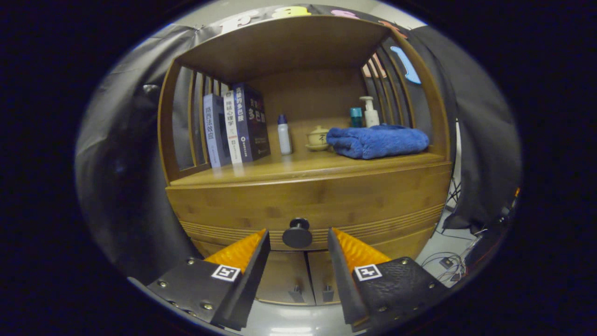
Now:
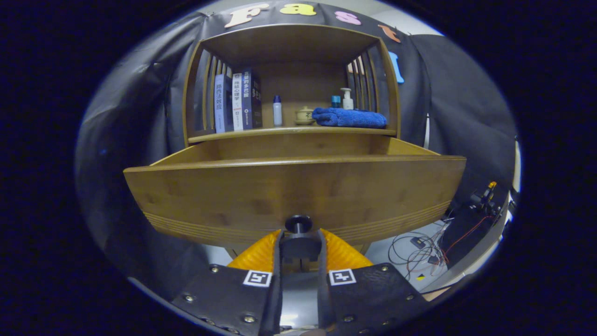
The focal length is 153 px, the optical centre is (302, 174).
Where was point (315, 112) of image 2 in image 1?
[330, 134]
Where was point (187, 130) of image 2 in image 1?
[167, 170]
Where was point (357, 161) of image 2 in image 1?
moved
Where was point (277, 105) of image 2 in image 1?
[282, 128]
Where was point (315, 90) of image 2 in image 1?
[329, 103]
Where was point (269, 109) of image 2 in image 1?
[274, 133]
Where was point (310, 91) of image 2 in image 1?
[324, 105]
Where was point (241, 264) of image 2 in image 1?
on the gripper
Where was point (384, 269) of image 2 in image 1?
on the gripper
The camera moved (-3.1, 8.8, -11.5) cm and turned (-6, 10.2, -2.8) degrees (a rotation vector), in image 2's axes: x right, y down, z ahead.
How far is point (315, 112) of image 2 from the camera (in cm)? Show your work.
Match in image 1: (330, 134)
Lens distortion: too large to triangulate
Estimated depth ≈ 46.5 cm
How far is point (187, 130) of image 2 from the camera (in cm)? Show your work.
Match in image 1: (167, 170)
Lens distortion: too large to triangulate
Estimated depth ≈ 28.6 cm
